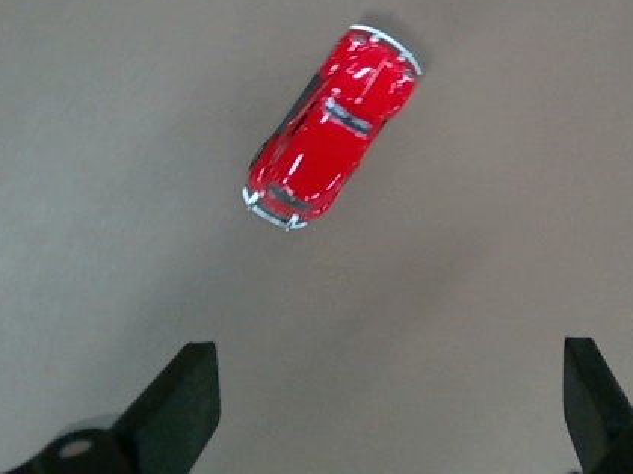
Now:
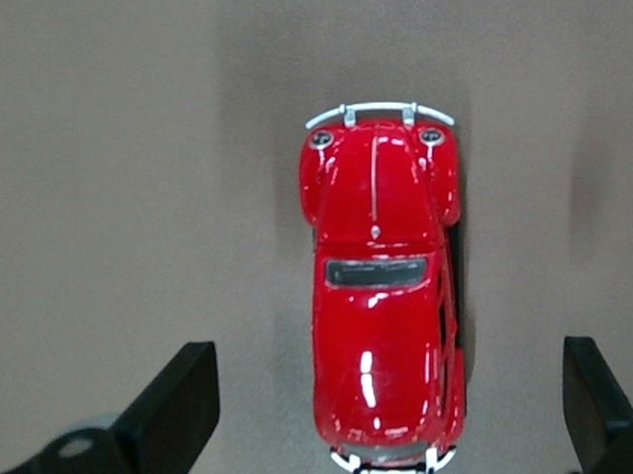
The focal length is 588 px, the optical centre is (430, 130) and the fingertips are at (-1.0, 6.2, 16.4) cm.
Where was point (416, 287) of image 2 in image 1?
[359, 136]
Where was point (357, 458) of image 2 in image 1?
[257, 196]
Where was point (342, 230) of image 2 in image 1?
[342, 89]
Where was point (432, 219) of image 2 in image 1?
[384, 111]
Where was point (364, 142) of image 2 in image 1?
[377, 56]
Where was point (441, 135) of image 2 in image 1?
[412, 77]
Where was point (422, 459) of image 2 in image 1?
[288, 217]
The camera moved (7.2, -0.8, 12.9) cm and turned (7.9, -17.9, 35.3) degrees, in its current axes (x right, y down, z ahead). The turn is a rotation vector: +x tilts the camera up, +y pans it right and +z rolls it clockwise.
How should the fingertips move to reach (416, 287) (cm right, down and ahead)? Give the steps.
In image 1: (359, 136)
Lens distortion: small
Without the rotation = (359, 136) rotated by (-7.9, 17.9, -35.3) degrees = (575, 199)
Disparity in x = 575 - 416 = 159 px
Pixels from centre = 575 - 430 = 145 px
Depth = (focal length * move right - pixels from centre * move ahead) / disparity = (588 * 7.2 - 145 * 12.9) / 159 = (4233.6 - 1870.5) / 159 = 2363.1 / 159 = 14.9 cm
Right of the camera = (x - centre x) * depth / focal length = (416 - 430) * 14.9 / 588 = -0.4 cm
Down from the camera = (y - centre y) * depth / focal length = (287 - 130) * 14.9 / 588 = 4.0 cm
From the fingertips = (right, down, depth) - fingertips = (-0.4, 4.0, 14.9) - (-1.0, 6.2, 16.4) = (0.6, -2.2, -1.5) cm
Would the fingertips close on that exact spot? no
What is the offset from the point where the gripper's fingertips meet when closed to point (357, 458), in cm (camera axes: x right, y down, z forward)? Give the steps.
In image 1: (257, 196)
Lens distortion: small
Without the rotation = (257, 196) rotated by (-7.9, 17.9, -35.3) degrees = (526, 307)
Disparity in x = 526 - 357 = 169 px
Pixels from centre = 526 - 430 = 96 px
Depth = (focal length * move right - pixels from centre * move ahead) / disparity = (588 * 7.2 - 96 * 12.9) / 169 = (4233.6 - 1238.4) / 169 = 2995.2 / 169 = 17.7 cm
Right of the camera = (x - centre x) * depth / focal length = (357 - 430) * 17.7 / 588 = -2.2 cm
Down from the camera = (y - centre y) * depth / focal length = (458 - 130) * 17.7 / 588 = 9.9 cm
From the fingertips = (right, down, depth) - fingertips = (-2.2, 9.9, 17.7) - (-1.0, 6.2, 16.4) = (-1.2, 3.7, 1.3) cm
Would the fingertips close on that exact spot? no
